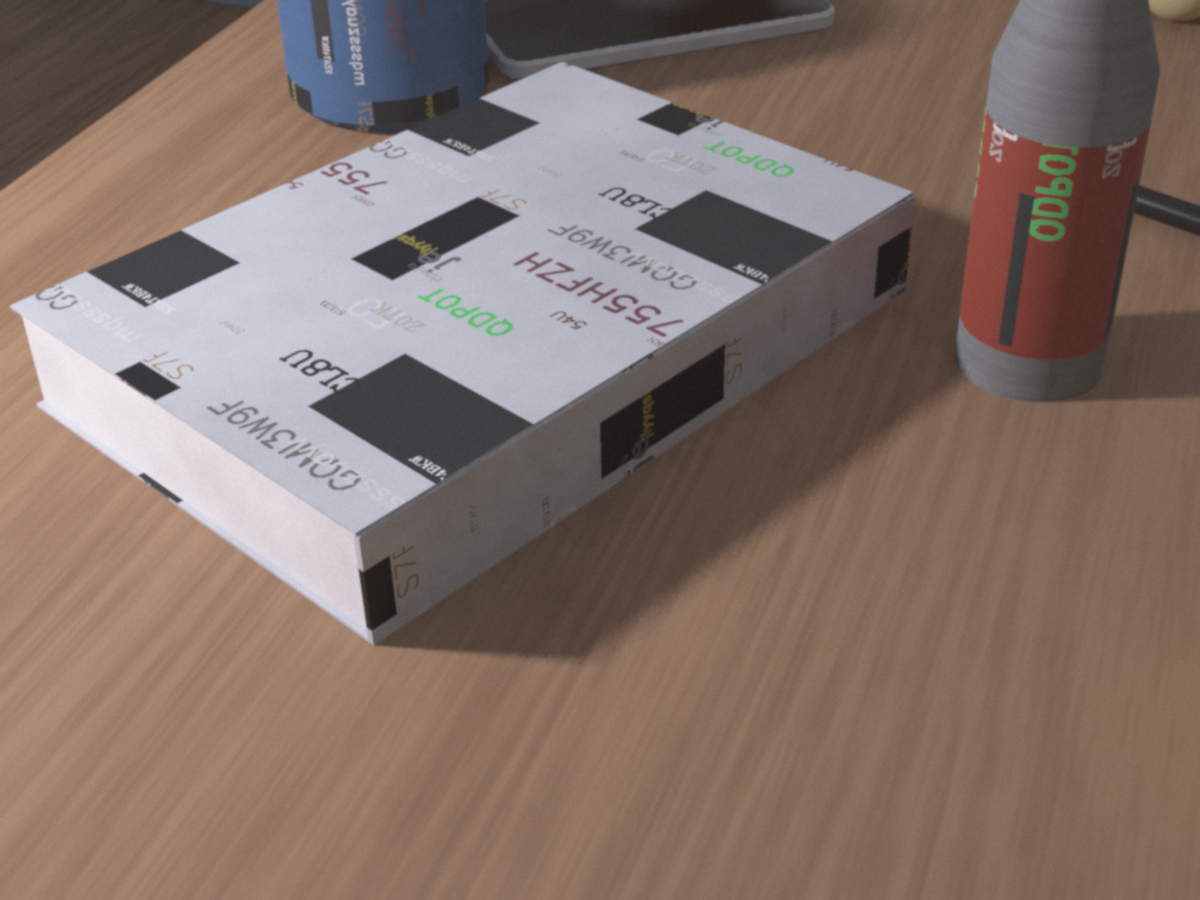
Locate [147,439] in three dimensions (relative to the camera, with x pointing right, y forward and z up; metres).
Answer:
(-0.123, 0.454, 0.003)

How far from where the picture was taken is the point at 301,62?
0.630 meters

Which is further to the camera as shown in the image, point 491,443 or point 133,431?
point 133,431

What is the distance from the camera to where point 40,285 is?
0.552 meters

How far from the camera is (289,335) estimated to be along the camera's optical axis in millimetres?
459

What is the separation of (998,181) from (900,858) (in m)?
0.196

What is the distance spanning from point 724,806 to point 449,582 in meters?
0.097

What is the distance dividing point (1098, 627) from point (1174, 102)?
1.029 feet

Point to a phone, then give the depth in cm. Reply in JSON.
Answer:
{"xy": [635, 29], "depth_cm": 69.5}

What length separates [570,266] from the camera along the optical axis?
48.6 centimetres

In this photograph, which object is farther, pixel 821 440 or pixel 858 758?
pixel 821 440

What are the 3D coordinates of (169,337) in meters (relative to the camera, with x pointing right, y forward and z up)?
(-0.118, 0.459, 0.031)

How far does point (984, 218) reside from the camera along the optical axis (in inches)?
18.39

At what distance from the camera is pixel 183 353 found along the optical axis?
0.452 metres

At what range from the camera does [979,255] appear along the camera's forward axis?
0.474 meters

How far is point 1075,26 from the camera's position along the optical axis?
0.425m

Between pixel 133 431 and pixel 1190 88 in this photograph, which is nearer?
pixel 133 431

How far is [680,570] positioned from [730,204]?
0.138 meters
